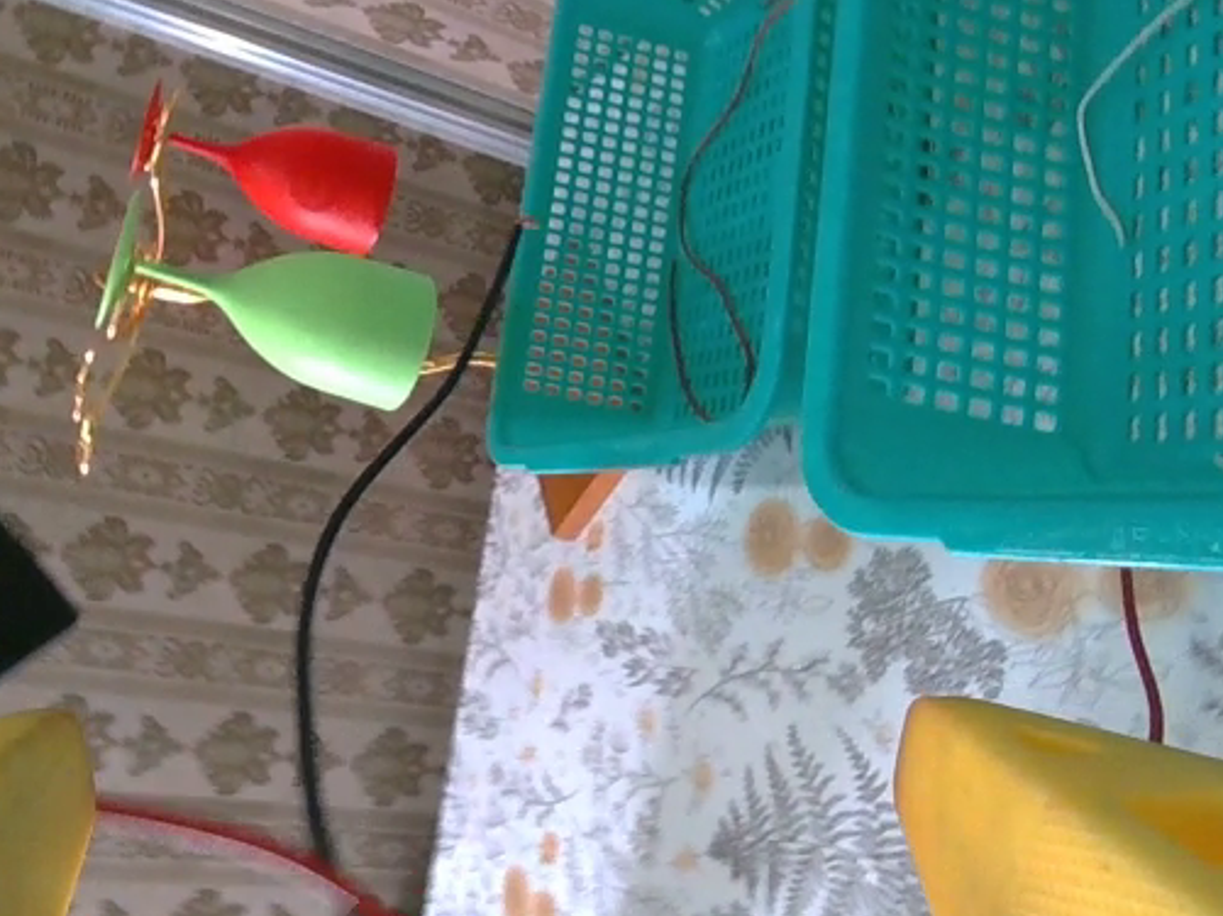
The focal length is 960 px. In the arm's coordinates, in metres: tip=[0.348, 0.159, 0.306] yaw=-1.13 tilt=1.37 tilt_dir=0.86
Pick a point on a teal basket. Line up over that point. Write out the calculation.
Teal basket: pixel (1031, 387)
Going straight down, the gripper lands: right of the image
Gap right in the image ≈ -0.068 m
Gap up in the image ≈ 0.179 m
Image right, in the arm's axes = (cos(yaw), sin(yaw)) = (cos(-1.13), sin(-1.13)) = (0.427, -0.904)
Image up, in the arm's axes = (-sin(yaw), cos(yaw)) = (0.904, 0.427)
Move = gap right × image right + gap up × image up = -0.068 × (0.427, -0.904) + 0.179 × (0.904, 0.427) = (0.133, 0.138) m
Target = tip + move = (0.348, 0.159) + (0.133, 0.138) = (0.481, 0.297) m
Length of the move = √(0.133² + 0.138²) = 0.192 m
Lined up to begin with (within 0.02 m)? 0.192 ≥ 0.02, so no
